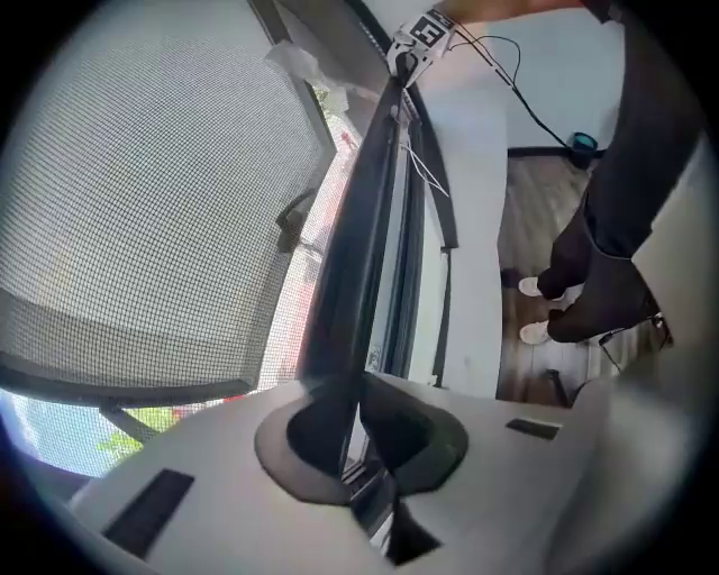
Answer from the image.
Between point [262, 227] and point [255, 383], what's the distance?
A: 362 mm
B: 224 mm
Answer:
A
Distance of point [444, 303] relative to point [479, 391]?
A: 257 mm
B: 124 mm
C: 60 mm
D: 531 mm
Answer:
D
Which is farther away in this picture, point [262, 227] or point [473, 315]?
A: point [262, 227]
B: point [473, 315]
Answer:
B
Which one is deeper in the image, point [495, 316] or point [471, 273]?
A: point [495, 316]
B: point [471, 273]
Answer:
B
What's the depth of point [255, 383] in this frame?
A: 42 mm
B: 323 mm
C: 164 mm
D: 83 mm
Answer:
B
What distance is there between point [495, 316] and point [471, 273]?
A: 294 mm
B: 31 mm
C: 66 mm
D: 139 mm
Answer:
A
